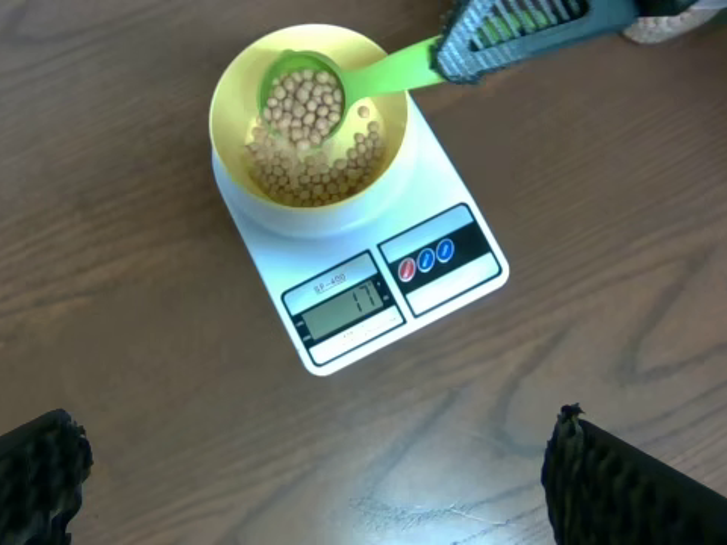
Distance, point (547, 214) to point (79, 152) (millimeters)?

360 millimeters.

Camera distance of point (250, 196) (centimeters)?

29.0 centimeters.

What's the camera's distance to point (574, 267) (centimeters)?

35.3 centimeters.

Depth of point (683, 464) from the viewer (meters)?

0.326 meters.

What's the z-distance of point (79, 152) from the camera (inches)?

14.6 inches.

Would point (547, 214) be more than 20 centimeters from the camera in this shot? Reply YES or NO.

YES.

